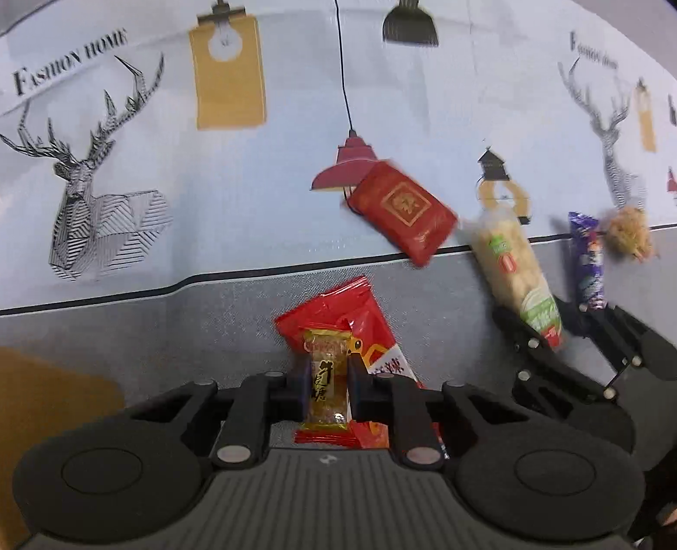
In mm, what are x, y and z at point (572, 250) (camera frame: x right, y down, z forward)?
(220, -24, 244)

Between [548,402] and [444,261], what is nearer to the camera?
[548,402]

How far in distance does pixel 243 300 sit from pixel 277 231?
2.10 inches

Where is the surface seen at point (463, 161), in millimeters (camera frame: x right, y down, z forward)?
(112, -102, 261)

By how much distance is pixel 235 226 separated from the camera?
0.701 feet

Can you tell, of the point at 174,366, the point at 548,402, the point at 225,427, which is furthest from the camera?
the point at 174,366

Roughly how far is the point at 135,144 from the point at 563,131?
0.435 meters

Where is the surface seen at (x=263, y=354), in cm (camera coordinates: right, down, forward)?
(-4.5, 4.8, 18.7)

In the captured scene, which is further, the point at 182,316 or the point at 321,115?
the point at 321,115

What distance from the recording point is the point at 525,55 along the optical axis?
0.793ft

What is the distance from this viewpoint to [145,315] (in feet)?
0.611

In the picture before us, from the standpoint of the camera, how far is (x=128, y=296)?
0.619 ft

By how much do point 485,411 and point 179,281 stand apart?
19.2 centimetres

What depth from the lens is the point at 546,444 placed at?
0.053 meters

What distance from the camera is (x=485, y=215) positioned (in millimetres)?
241

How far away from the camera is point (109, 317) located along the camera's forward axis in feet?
0.596

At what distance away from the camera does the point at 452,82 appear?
249mm

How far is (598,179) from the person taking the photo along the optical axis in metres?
0.290

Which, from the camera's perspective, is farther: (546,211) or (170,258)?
(546,211)

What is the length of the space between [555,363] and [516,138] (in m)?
0.231

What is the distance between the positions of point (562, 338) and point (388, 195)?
18.7 centimetres

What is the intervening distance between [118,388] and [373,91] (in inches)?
11.80

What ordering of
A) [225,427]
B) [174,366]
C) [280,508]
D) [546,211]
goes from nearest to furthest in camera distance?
[280,508] → [225,427] → [174,366] → [546,211]
